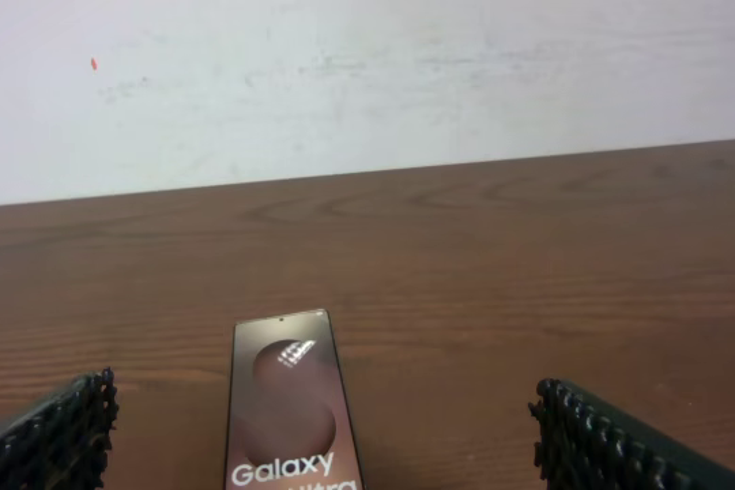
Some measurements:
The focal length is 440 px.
1. depth from camera for the phone at 291,444
264 millimetres
2. Does reaching the phone at 291,444 mean moving the hand left or right?
Left
3. To aim at the phone at 291,444, must I shift up or down in what my camera sees?
Down
